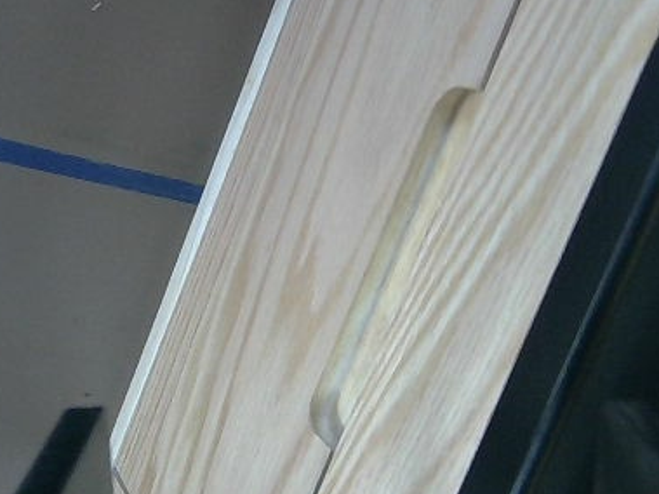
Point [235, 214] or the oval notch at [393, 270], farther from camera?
point [235, 214]

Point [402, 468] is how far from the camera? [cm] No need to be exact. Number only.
23

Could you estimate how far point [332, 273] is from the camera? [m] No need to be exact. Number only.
0.29

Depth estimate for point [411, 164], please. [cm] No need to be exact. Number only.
26

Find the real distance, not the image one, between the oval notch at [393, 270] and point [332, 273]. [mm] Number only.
33

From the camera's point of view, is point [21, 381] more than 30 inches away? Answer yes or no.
No.

